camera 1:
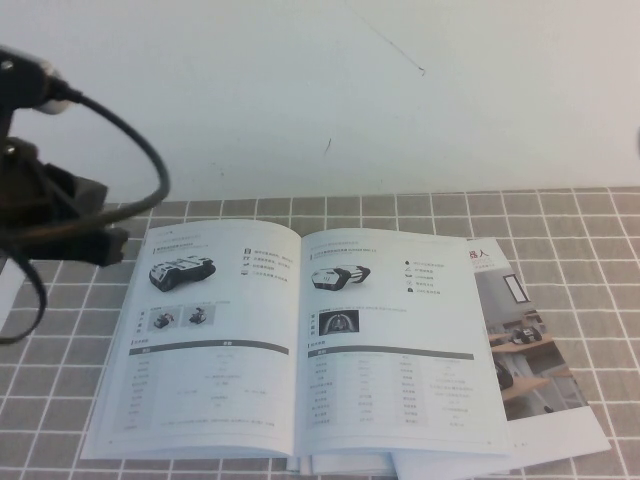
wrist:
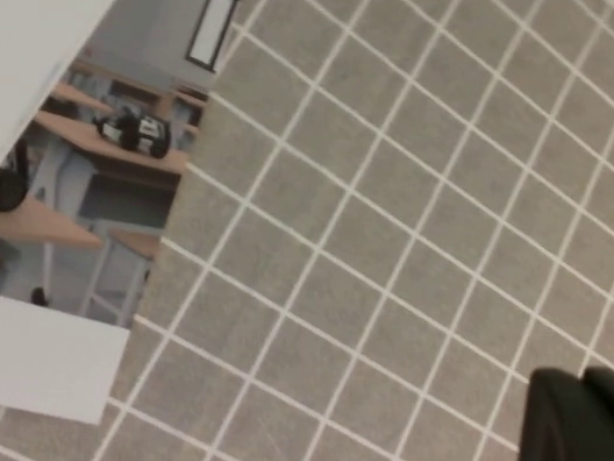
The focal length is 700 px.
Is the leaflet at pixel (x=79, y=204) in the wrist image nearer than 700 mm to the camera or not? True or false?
true
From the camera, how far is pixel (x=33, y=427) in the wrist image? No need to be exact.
317 mm
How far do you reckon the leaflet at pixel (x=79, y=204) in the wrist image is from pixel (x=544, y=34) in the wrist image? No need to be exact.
311 mm
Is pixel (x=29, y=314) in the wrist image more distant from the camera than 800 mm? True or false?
false
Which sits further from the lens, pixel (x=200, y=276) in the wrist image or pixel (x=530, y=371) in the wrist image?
pixel (x=530, y=371) in the wrist image
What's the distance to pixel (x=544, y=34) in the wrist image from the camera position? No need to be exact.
459 mm
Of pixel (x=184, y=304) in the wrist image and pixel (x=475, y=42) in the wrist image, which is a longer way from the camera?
pixel (x=475, y=42) in the wrist image
